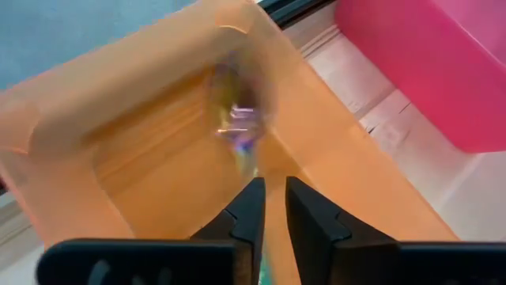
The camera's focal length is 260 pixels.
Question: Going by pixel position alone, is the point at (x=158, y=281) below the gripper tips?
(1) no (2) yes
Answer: 2

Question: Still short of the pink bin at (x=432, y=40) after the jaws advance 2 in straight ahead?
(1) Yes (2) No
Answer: 1

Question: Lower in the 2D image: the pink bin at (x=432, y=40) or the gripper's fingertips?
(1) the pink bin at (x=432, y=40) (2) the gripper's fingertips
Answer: 2

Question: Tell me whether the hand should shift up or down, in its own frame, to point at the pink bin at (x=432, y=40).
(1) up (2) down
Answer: 1

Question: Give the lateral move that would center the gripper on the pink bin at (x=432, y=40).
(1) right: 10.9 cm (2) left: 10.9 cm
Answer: 1

